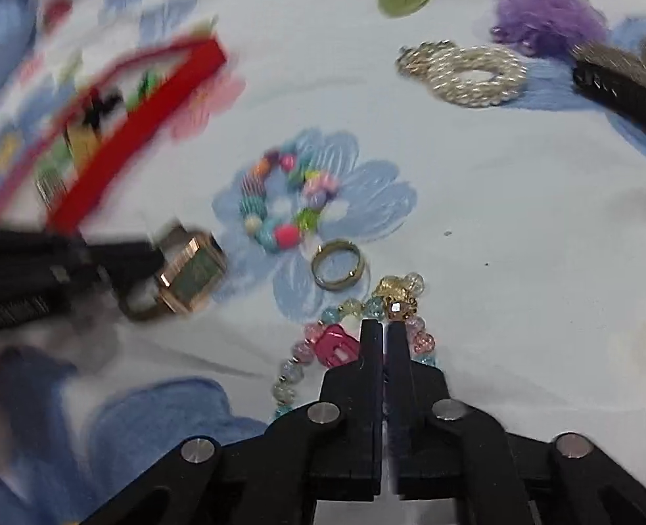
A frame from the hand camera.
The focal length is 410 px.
Q1. which is deeper point (328, 173) or point (134, 152)
A1. point (134, 152)

Q2. distance camera point (363, 356)
Measure in centimetres. Write numbers in words.
A2. ten centimetres

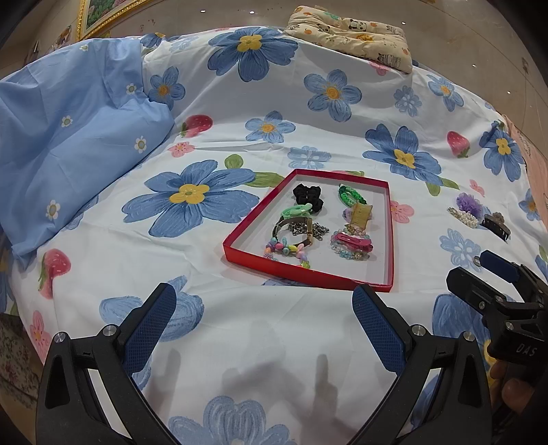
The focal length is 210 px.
Q3. which is deeper point (369, 303) or point (312, 397)
A3. point (312, 397)

Q4. distance camera point (246, 294)
Measure in centimetres. Write numbers in words.
A4. eighteen centimetres

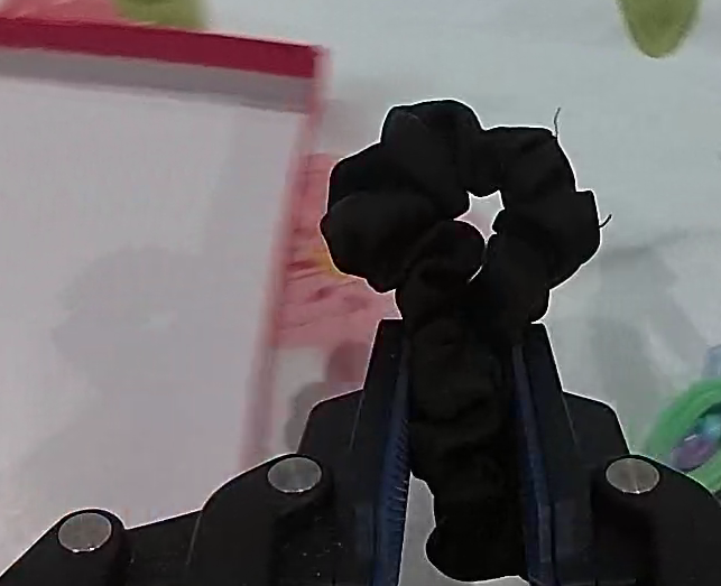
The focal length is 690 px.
Q5. which is deeper point (95, 399) or point (378, 499)
A5. point (95, 399)

Q6. distance camera point (46, 434)
Measure in centimetres. Write numbers in words.
A6. eighteen centimetres

